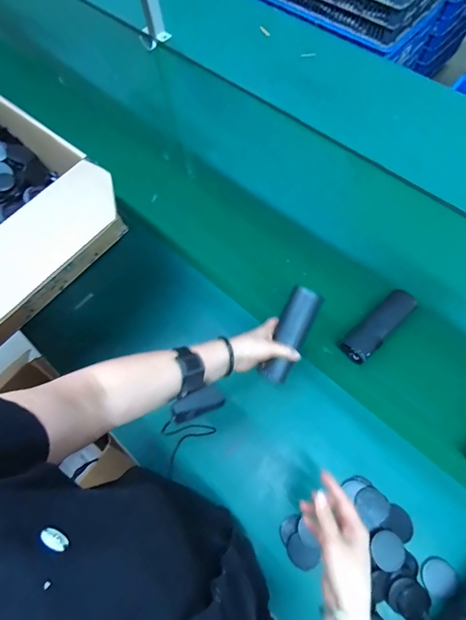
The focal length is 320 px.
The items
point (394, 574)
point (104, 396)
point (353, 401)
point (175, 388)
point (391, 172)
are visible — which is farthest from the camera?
point (391, 172)

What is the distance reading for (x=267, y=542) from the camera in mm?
521

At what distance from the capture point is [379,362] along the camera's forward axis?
64.9 cm

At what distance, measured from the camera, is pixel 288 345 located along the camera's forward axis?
52.3cm

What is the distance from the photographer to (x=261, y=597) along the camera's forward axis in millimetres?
423

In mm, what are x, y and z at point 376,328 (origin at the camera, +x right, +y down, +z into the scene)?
(271, 35, 607)

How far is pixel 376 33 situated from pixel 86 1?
1.22 metres

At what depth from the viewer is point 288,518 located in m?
0.53

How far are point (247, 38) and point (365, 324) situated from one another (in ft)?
3.50

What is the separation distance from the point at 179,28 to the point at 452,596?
152.0cm

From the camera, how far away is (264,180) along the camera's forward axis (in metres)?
1.51

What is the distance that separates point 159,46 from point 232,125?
42.2 centimetres

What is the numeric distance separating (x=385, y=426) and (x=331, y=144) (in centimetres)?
117.4

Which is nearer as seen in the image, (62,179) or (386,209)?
(62,179)

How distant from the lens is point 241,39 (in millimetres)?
1080

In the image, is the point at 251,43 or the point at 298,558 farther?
the point at 251,43

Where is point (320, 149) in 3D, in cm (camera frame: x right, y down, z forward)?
(36.5, -67.0, 134.0)

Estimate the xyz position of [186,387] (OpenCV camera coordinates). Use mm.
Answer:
(-63, 105, 435)

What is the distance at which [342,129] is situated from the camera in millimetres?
1271

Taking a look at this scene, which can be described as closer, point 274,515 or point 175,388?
point 175,388

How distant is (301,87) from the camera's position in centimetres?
118.5

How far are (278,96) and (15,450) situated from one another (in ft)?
4.55

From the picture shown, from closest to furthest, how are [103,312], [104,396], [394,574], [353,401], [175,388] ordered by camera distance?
[104,396]
[175,388]
[394,574]
[353,401]
[103,312]
